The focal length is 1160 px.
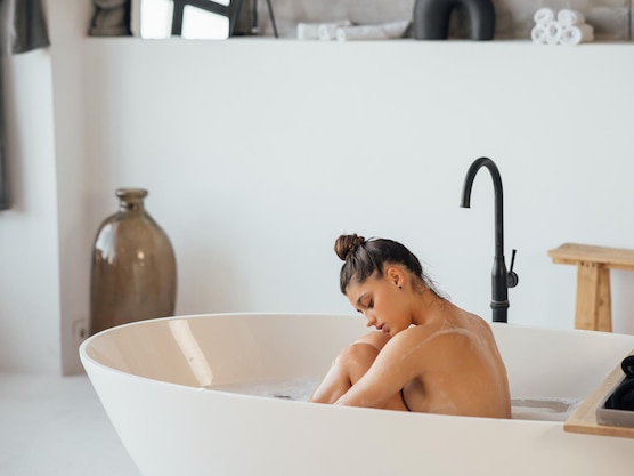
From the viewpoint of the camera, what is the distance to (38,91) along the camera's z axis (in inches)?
181

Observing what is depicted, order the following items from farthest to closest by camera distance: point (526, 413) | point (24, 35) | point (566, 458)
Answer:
point (24, 35) > point (526, 413) > point (566, 458)

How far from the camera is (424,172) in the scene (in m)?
4.23

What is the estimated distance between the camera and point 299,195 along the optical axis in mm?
4469

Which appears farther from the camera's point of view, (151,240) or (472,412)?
(151,240)

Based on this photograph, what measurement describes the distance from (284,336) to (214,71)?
1.39 meters

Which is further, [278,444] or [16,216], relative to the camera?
[16,216]

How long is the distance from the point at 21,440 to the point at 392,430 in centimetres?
192

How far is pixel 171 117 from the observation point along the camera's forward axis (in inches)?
183

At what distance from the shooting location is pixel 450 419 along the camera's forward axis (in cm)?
250

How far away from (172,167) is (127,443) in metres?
1.91

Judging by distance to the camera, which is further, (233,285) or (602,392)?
(233,285)

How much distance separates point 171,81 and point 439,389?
93.2 inches

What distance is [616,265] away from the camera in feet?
12.5

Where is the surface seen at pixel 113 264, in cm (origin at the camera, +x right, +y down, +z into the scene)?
(-79, 10, 450)

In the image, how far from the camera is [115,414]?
9.65 feet

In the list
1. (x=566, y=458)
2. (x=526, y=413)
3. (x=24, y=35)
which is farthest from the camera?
(x=24, y=35)

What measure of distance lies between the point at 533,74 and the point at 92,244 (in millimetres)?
1950

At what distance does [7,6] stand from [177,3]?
676 mm

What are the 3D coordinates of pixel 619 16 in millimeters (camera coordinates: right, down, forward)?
(1070, -782, 4096)

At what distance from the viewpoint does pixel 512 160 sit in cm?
408

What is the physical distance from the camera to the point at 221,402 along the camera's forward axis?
2.69 meters

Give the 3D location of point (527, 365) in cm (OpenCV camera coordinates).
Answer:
(61, 37, 335)
